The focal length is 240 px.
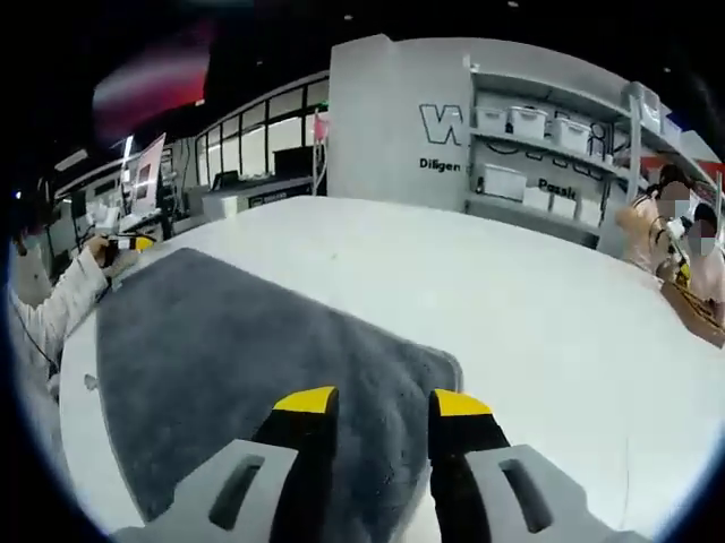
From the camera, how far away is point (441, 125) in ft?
6.765

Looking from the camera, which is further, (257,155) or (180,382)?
(257,155)

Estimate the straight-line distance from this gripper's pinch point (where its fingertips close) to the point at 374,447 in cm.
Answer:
6.5

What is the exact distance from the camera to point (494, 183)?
5.844 feet

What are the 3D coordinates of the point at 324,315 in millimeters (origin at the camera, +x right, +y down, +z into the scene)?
(-62, 40, 288)

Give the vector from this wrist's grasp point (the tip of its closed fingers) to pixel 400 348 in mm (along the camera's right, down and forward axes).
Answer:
(15, 13, 111)

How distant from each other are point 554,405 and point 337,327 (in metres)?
0.251

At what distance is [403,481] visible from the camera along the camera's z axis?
118 mm

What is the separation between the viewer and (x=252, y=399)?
0.569ft

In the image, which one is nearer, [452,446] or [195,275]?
[452,446]

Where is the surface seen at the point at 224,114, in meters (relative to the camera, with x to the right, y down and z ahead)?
(-3.568, -3.997, 3.789)

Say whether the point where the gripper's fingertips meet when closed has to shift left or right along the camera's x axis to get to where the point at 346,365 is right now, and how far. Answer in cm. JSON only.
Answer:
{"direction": "left", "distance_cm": 3.9}

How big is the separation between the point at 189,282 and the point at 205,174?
293.24 inches

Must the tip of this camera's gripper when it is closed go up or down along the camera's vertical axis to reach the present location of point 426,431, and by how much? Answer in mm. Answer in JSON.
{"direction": "down", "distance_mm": 58}

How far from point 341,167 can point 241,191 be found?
130.3 cm

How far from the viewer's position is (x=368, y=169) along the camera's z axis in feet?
8.679

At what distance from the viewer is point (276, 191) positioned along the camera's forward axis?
7.843 feet

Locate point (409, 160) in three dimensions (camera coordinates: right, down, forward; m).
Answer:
(0.381, -1.365, 2.401)

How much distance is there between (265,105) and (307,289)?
514.2cm

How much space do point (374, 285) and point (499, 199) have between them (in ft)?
6.063

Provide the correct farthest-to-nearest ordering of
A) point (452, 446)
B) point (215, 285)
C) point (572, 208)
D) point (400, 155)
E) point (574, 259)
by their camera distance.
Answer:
point (400, 155) → point (572, 208) → point (574, 259) → point (215, 285) → point (452, 446)

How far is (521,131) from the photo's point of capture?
129.3 centimetres

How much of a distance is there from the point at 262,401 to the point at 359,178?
292.4 centimetres

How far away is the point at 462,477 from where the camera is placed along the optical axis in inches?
1.88

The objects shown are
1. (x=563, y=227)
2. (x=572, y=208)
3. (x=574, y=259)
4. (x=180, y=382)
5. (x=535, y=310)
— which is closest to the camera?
(x=180, y=382)

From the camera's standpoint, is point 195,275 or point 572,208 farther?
point 572,208

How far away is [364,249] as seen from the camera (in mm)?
488
